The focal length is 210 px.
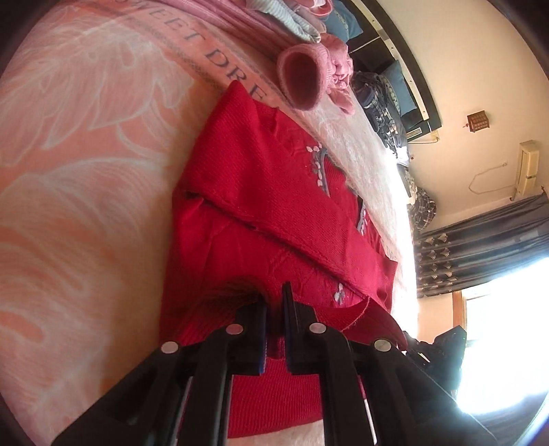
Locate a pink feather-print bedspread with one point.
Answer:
[75, 165]

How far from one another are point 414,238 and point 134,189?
9.912 ft

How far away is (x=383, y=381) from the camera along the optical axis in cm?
4.9

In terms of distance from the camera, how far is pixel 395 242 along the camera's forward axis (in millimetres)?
622

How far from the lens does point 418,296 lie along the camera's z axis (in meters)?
2.100

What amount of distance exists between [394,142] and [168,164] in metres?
1.458

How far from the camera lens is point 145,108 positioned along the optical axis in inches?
5.07

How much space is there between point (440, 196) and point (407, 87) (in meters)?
1.591

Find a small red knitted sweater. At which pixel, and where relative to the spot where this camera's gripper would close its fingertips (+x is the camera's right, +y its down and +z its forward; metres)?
(270, 191), offset (-0.002, -0.075, 0.072)

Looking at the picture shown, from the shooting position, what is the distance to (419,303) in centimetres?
209.0

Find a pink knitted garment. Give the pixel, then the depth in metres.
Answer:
(316,71), 0.253 metres

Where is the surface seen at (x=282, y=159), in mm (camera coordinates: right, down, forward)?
(11, -86, 234)

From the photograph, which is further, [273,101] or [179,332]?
[273,101]

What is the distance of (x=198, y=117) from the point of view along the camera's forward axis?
0.171 m

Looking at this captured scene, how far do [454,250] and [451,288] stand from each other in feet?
1.679

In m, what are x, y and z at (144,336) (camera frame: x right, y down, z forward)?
(-0.080, 0.064, 0.102)

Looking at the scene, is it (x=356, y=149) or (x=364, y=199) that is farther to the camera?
(x=356, y=149)

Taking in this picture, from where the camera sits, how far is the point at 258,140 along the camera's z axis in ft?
0.673

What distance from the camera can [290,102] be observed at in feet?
0.999

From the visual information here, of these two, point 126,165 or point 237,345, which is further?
point 126,165
